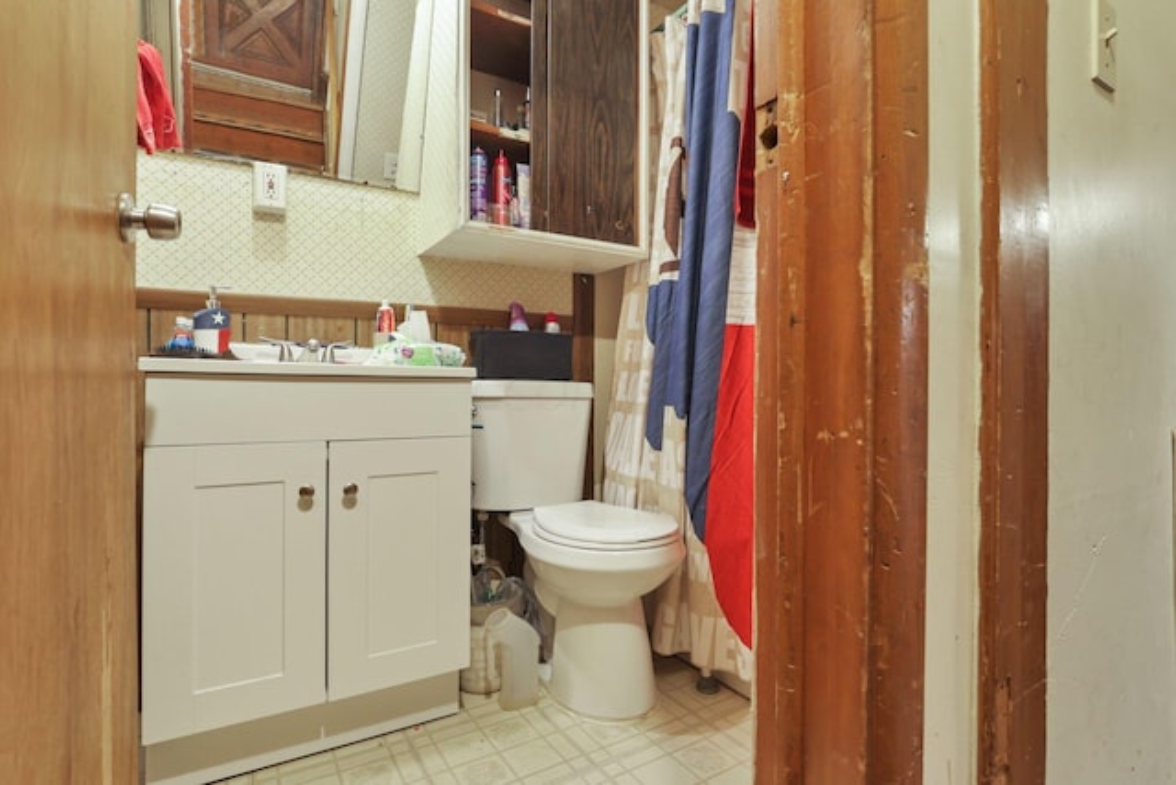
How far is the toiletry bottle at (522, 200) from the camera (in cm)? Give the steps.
Endpoints: (522, 163), (523, 228)
True span ≈ 18.2 cm
Span in the image = √((523 - 522)² + (228 - 163)²) = 65 px
Focal length ≈ 580 px
Depth = focal length · true span / span in the image = 580 · 18.2 / 65 = 162.4 cm
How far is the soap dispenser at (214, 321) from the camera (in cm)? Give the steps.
Endpoints: (212, 287), (215, 356)
True span ≈ 14.8 cm
Span in the image = √((215 - 212)² + (356 - 287)²) = 69 px
Depth = focal length · true span / span in the image = 580 · 14.8 / 69 = 124.4 cm
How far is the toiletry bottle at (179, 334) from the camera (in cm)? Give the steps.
Endpoints: (179, 315), (179, 352)
True span ≈ 7.5 cm
Span in the image = 352 - 315 = 37 px
Depth = focal length · true span / span in the image = 580 · 7.5 / 37 = 117.6 cm
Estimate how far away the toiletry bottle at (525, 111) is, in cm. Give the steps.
Endpoints: (525, 87), (525, 130)
True span ≈ 13.0 cm
Span in the image = 130 - 87 = 43 px
Depth = focal length · true span / span in the image = 580 · 13.0 / 43 = 175.3 cm
